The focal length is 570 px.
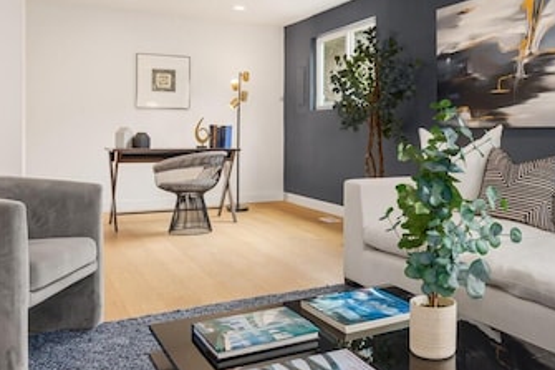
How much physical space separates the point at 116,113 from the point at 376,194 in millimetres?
4215

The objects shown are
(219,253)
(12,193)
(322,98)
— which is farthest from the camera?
(322,98)

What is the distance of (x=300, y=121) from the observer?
6883 mm

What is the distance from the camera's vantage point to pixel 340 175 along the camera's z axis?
19.7ft

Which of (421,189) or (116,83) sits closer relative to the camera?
(421,189)

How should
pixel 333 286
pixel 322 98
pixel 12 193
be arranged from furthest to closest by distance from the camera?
pixel 322 98 → pixel 333 286 → pixel 12 193

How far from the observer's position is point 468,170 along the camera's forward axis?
321 centimetres

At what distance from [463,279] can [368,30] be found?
162 inches

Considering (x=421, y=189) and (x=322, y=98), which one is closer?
(x=421, y=189)

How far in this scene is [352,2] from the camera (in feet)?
18.4

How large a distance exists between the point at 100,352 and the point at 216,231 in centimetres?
280

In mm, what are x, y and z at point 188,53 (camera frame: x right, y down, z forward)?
(-1044, -1566, 6838)

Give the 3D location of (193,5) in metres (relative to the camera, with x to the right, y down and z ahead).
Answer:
(-0.90, -1.93, 6.14)

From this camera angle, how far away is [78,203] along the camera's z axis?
9.43 ft

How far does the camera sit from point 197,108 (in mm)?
6921

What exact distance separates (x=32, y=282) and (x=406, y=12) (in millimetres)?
3661

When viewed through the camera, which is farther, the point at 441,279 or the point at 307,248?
the point at 307,248

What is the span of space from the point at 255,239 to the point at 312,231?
58cm

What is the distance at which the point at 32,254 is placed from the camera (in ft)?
8.01

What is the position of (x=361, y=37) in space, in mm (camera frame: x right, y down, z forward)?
(864, -1509, 5621)

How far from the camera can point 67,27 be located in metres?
6.40

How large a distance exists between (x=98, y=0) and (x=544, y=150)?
188 inches

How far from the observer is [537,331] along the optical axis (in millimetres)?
2074
